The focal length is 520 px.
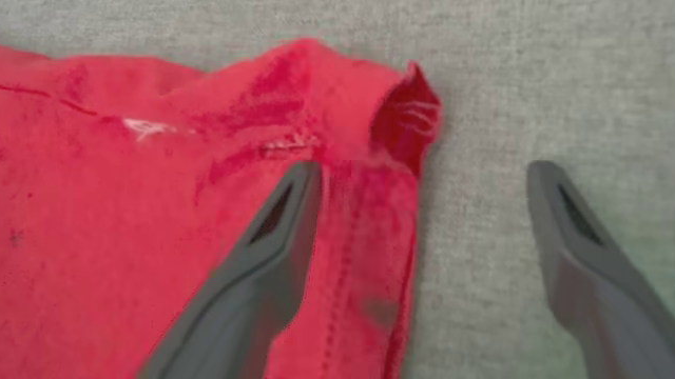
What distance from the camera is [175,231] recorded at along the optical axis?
0.136m

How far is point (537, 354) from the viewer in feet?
0.321

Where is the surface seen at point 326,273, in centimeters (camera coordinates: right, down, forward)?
(-0.2, 1.8, 11.6)

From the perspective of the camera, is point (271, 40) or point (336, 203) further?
point (271, 40)

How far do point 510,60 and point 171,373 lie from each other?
88 mm

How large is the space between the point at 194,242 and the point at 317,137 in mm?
40

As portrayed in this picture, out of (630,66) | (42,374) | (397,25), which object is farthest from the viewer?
(42,374)

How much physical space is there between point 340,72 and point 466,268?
0.163 feet

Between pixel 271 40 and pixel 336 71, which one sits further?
pixel 271 40

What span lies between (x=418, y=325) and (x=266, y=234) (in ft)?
0.131

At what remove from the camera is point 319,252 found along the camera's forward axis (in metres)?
0.117

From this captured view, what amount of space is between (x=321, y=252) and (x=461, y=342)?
0.036 m

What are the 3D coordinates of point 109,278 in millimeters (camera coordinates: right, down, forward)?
(-58, 22, 143)

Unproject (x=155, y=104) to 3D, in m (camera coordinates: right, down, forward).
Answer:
(-0.047, -0.022, 0.141)

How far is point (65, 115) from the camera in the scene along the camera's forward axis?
0.525 feet

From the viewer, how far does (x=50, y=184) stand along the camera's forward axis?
159 millimetres

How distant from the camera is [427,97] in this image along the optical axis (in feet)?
0.369

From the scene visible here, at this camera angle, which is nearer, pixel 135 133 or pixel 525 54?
pixel 525 54

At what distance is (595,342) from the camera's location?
7.1cm

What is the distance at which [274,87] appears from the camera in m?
0.123

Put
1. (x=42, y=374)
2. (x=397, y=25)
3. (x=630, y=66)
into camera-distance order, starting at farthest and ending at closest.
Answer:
(x=42, y=374), (x=397, y=25), (x=630, y=66)

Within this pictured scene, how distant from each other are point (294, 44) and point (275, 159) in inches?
1.09

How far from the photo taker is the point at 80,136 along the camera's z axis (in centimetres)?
15.7
